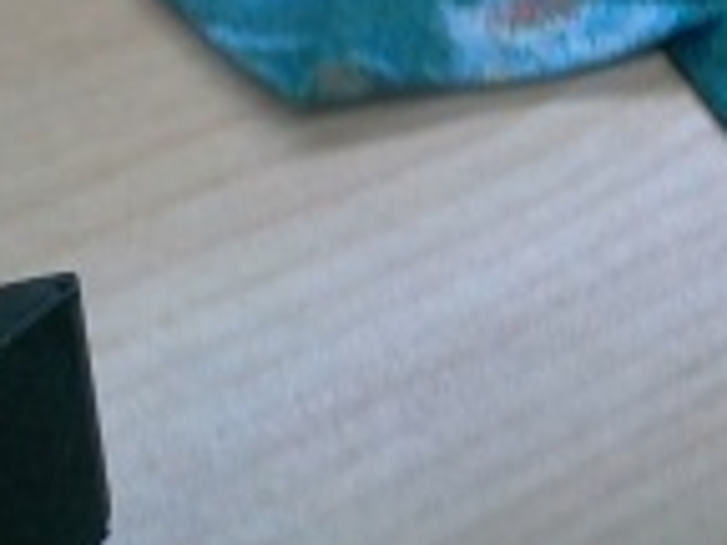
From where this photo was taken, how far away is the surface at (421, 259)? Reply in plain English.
The scene depth at the surface at (421, 259) is 14.9 centimetres.
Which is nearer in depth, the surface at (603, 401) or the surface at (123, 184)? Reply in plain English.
Between the surface at (603, 401) and the surface at (123, 184), the one more in the foreground is the surface at (603, 401).
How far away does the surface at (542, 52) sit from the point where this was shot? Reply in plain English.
The surface at (542, 52) lies at roughly 15.7 centimetres from the camera.
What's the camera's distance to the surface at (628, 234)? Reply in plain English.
The scene depth at the surface at (628, 234) is 14.8 centimetres.
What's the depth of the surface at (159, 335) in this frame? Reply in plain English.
From where the picture was taken, the surface at (159, 335) is about 14.7 centimetres away.
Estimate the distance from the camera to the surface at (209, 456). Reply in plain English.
The distance between the lens and the surface at (209, 456) is 13.9 centimetres.
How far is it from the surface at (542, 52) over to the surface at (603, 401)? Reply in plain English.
The real-world distance between the surface at (542, 52) and the surface at (603, 401) is approximately 5.3 centimetres.
